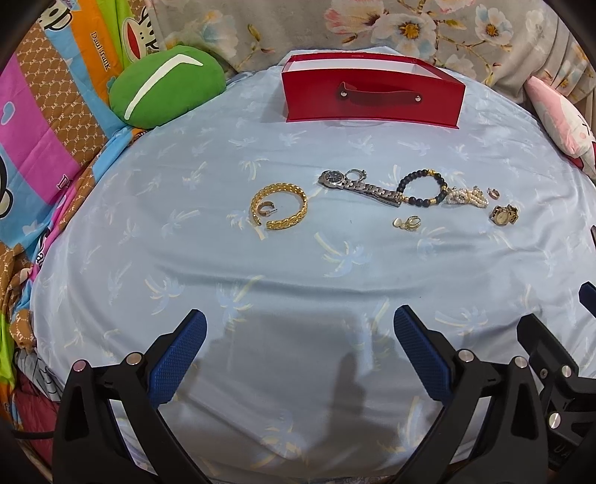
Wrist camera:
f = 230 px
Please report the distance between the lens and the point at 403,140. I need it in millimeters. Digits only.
292
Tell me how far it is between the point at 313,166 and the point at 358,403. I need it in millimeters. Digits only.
246
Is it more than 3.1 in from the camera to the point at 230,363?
yes
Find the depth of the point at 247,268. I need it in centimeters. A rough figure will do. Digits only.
19
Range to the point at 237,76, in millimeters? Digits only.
602
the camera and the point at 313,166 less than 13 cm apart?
no
